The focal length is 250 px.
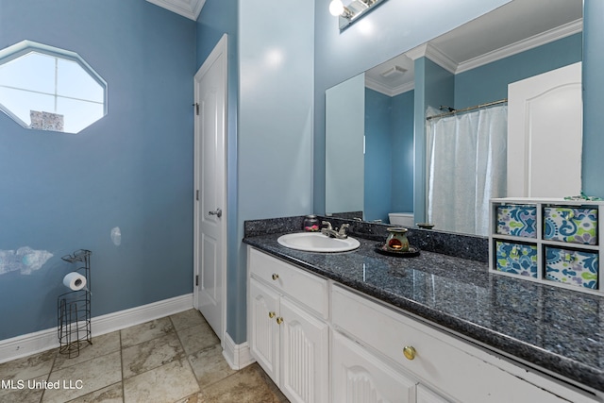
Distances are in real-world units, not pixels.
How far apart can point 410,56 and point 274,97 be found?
84 cm

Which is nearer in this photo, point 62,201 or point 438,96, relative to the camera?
point 438,96

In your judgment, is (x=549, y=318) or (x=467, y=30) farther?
(x=467, y=30)

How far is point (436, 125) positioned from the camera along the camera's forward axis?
124 centimetres

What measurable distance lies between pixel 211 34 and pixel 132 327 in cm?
242

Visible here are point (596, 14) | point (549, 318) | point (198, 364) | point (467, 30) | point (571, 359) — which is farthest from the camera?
point (198, 364)

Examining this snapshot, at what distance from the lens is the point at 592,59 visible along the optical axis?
832 millimetres

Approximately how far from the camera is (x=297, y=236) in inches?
61.4

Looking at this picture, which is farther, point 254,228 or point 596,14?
point 254,228

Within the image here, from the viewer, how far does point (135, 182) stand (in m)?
2.07

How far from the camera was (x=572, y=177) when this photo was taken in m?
0.86

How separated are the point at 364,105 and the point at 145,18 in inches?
78.2

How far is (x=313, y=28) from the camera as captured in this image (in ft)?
6.20

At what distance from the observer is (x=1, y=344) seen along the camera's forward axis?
5.30 feet

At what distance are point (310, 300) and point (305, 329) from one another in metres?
0.15

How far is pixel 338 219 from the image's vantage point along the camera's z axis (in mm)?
1705

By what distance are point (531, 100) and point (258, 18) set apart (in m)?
1.54

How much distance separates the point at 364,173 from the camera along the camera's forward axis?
5.23ft

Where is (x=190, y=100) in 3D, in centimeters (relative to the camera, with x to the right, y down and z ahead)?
(-103, -93, 232)

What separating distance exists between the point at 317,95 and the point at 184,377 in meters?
2.05

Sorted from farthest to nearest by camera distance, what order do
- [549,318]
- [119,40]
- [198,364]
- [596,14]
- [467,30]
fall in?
[119,40] > [198,364] > [467,30] > [596,14] > [549,318]

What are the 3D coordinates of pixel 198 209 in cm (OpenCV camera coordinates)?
(-95, 8, 231)

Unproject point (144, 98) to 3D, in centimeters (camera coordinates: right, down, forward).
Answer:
(-131, -86, 209)
